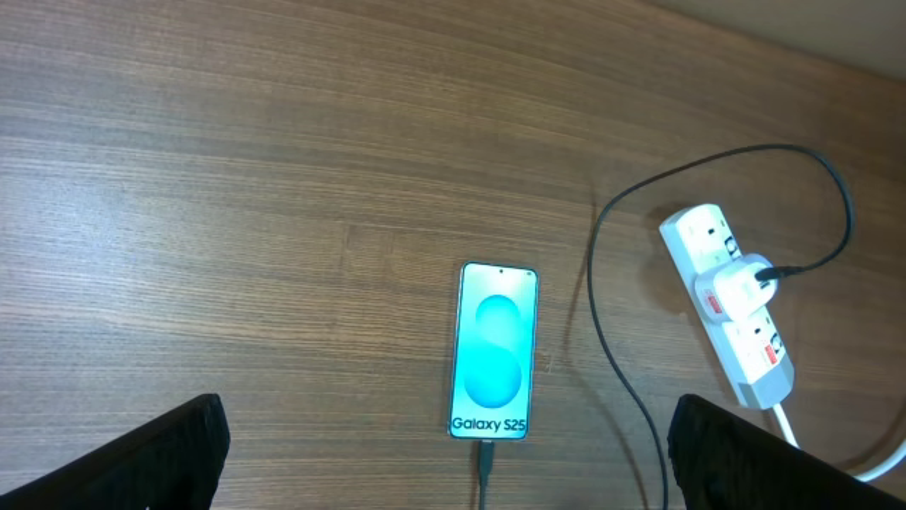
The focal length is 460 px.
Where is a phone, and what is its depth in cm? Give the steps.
Position in the image: (499, 288)
Edges: (487, 439), (500, 266)
Apparent size = √((500 − 487)² + (439 − 266)²) = 173 px
Real size ≈ 14.5 cm
Distance from the camera = focal length × real size ÷ apparent size = 460 × 14.5 ÷ 173 = 38.6 cm
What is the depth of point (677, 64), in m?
0.493
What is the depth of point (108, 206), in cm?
33.5
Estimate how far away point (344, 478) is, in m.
0.356
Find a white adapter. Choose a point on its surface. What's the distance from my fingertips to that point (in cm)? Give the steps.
Where the fingertips would meet: pixel (449, 419), depth ≈ 9.5 cm
White adapter: pixel (728, 295), depth ≈ 40.6 cm
Ahead = object depth − fingertip depth = 40.6 − 9.5 = 31.1 cm
Right of the fingertips ≈ 24.5 cm
Down from the fingertips ≈ 0.1 cm
Straight-line distance = √(ahead² + right² + down²) = √(31.1² + 24.5² + 0.1²) = 39.6 cm
